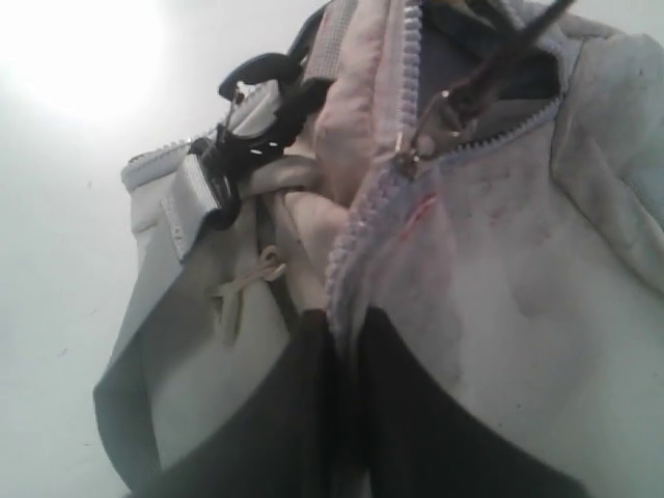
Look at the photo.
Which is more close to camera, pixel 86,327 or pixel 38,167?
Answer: pixel 86,327
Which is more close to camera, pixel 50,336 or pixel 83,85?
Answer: pixel 50,336
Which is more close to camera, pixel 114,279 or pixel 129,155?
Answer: pixel 114,279
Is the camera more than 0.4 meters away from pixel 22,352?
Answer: no
